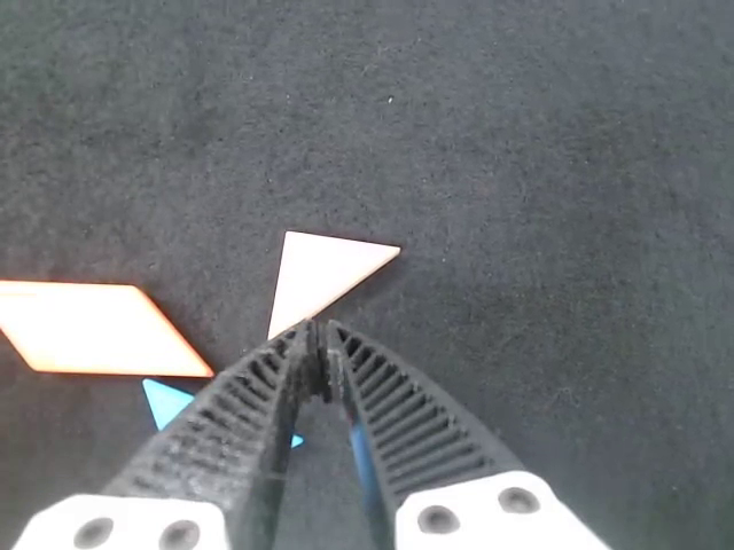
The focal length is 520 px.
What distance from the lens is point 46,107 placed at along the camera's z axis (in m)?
0.17

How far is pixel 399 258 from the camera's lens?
16.4cm

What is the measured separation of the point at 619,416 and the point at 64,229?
17.8 cm

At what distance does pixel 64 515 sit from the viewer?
7.3cm

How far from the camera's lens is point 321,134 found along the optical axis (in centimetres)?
17.3

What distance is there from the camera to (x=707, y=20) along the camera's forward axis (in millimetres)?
186

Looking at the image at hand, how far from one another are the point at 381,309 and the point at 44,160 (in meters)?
0.12

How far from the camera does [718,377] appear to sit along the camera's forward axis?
15.8cm

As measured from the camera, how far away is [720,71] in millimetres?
181

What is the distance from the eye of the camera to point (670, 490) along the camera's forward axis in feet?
0.49

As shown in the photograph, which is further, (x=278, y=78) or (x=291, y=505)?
(x=278, y=78)

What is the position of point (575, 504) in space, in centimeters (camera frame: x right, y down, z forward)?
(6.1, 6.8, 14.9)

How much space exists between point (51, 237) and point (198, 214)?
0.150ft

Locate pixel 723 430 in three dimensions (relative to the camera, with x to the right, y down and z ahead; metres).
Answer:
(0.108, 0.049, 0.155)

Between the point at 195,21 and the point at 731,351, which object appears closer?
the point at 731,351

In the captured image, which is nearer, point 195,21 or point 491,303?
point 491,303
